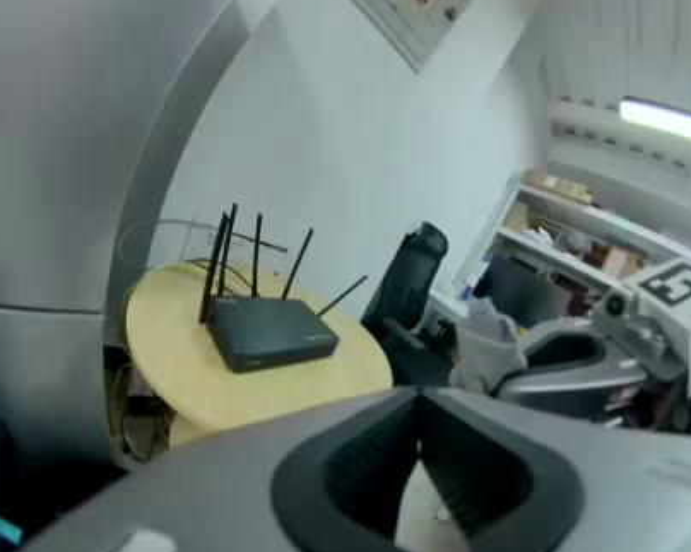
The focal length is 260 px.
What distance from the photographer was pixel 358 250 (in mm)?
1032

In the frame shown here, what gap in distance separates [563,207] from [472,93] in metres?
1.171

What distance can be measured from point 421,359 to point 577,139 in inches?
98.73

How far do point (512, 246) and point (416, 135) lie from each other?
1642mm

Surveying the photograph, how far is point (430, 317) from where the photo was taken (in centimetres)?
171.8

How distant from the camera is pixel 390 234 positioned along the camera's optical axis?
107.7 cm

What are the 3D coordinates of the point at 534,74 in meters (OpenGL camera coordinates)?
(1.229, 1.452, -1.195)

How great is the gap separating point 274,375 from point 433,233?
110.4cm

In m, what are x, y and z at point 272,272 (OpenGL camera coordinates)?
(-0.236, 0.011, -0.855)

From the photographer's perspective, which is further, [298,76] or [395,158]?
[395,158]

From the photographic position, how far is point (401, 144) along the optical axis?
2.888 feet

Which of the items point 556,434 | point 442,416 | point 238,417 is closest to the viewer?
point 556,434

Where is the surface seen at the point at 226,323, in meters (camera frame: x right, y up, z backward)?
(-0.205, -0.081, -0.441)

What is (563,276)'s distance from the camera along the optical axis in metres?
1.740

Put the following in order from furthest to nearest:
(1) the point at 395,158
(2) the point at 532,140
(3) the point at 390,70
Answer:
1. (2) the point at 532,140
2. (1) the point at 395,158
3. (3) the point at 390,70

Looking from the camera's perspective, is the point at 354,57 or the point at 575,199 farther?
the point at 575,199

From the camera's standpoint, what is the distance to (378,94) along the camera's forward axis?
2.441 feet

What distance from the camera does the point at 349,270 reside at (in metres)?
1.060

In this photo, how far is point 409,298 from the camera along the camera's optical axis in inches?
55.46

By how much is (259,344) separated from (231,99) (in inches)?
23.37

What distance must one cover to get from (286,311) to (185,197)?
16.39 inches

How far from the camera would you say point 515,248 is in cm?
194.6

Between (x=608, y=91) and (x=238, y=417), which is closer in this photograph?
(x=238, y=417)
